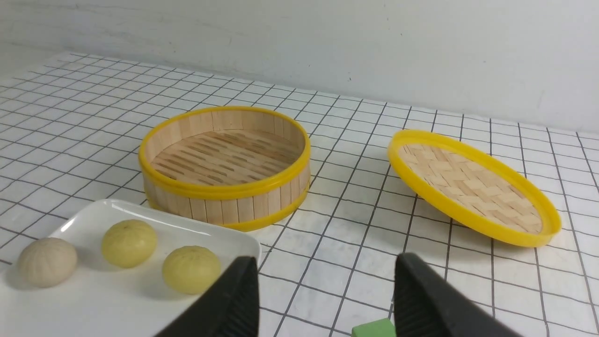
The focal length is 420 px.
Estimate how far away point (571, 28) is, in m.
0.668
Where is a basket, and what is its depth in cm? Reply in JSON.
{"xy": [225, 153], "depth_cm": 61.3}
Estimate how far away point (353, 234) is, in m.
0.511
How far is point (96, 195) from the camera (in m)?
0.569
